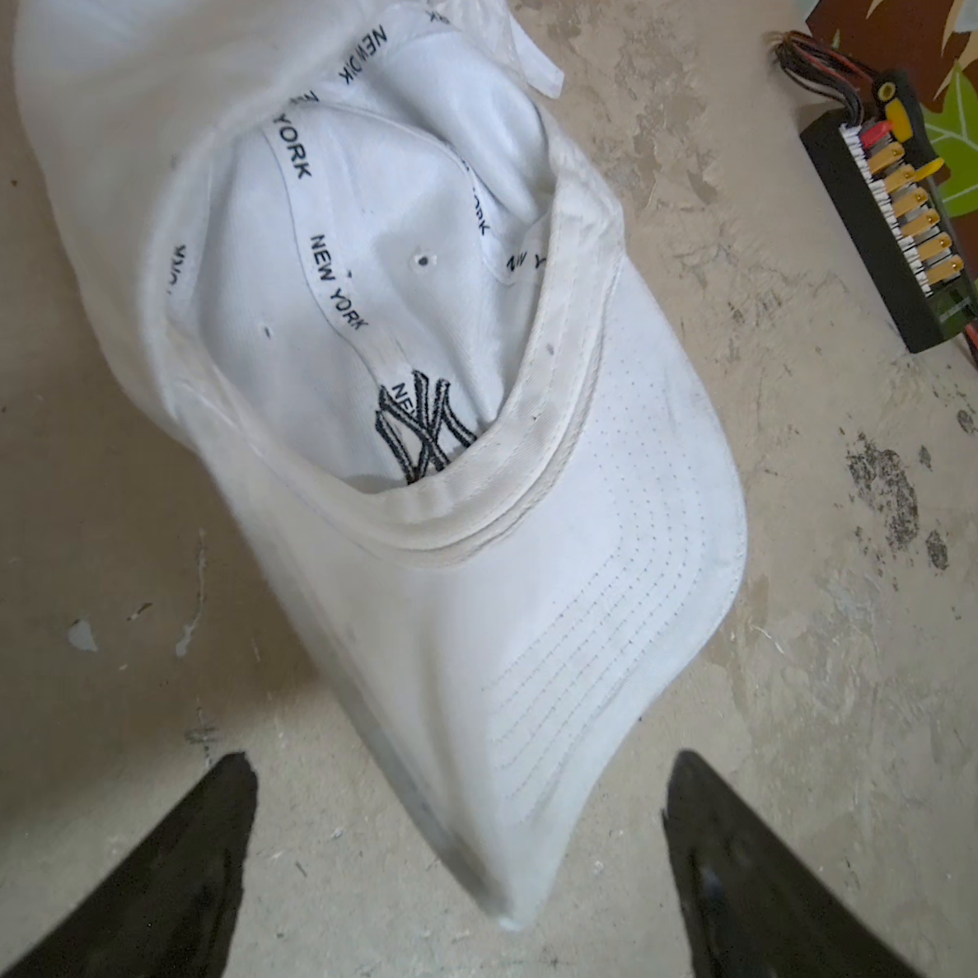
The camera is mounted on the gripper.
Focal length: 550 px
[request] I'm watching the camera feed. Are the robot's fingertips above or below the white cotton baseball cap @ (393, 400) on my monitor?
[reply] The robot's fingertips appear below the white cotton baseball cap @ (393, 400) in the photo.
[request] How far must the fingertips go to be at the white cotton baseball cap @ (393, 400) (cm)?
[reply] It's 10.8 centimeters.
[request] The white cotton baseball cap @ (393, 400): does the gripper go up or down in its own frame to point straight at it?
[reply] It's up.
